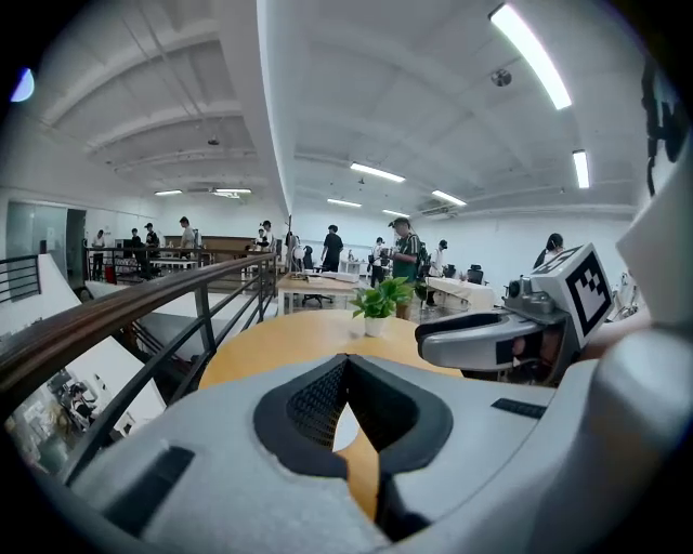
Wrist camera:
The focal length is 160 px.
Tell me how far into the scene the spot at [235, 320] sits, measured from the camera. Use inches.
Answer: 39.1
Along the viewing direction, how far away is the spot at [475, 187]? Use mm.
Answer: 3923
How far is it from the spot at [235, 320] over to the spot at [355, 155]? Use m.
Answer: 4.252
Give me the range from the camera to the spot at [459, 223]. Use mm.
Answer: 5084
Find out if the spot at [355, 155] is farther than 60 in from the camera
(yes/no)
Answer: yes
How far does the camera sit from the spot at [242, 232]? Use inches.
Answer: 204.7
